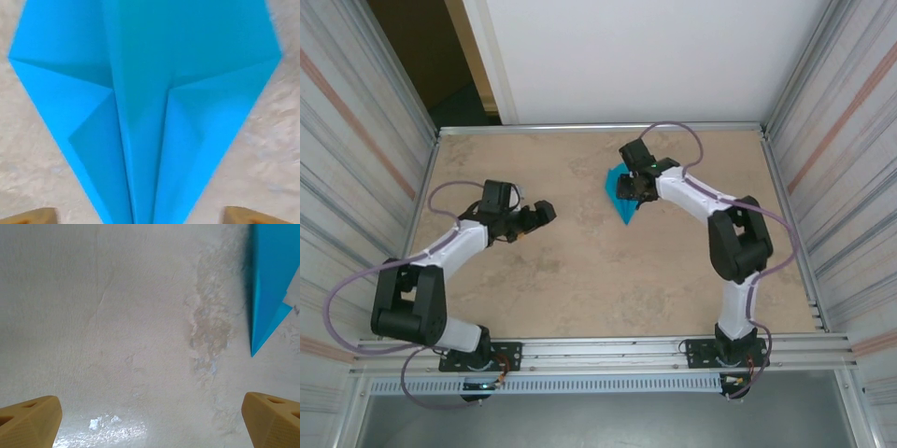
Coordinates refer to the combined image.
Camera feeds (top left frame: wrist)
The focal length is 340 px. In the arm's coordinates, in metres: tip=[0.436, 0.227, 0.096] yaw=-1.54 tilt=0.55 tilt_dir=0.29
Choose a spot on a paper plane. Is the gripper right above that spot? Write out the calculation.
Paper plane: pixel (140, 68)
Spot straight below the gripper: (163, 180)
Gap right in the picture ≈ -0.008 m
Gap up in the picture ≈ 0.051 m
Picture right, in the arm's axes = (cos(yaw), sin(yaw)) = (cos(-1.54), sin(-1.54)) = (0.031, -1.000)
Picture up, in the arm's axes = (-sin(yaw), cos(yaw)) = (1.000, 0.031)
Move = gap right * picture right + gap up * picture up = -0.008 * (0.031, -1.000) + 0.051 * (1.000, 0.031) = (0.051, 0.010) m
New position = tip + move = (0.436, 0.227) + (0.051, 0.010) = (0.487, 0.237) m
Distance to move = sqrt(0.051^2 + 0.010^2) = 0.052 m
Lined up (within 0.02 m)? 0.052 >= 0.02, so no
